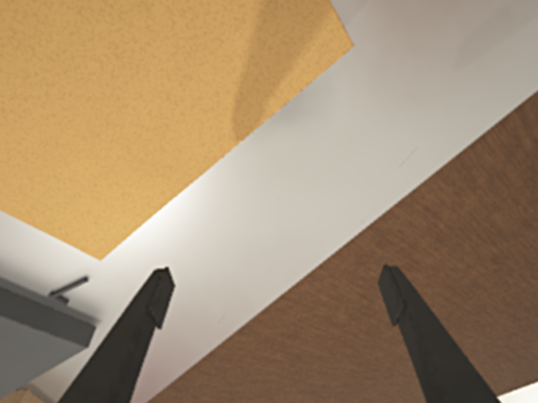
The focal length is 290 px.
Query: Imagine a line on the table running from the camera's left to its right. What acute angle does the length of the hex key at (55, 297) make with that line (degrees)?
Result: ~28°
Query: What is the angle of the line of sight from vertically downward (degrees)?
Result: ~36°
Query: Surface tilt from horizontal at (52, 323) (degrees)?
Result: ~90°
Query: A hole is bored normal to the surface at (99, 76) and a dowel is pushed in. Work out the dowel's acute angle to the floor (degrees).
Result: ~90°
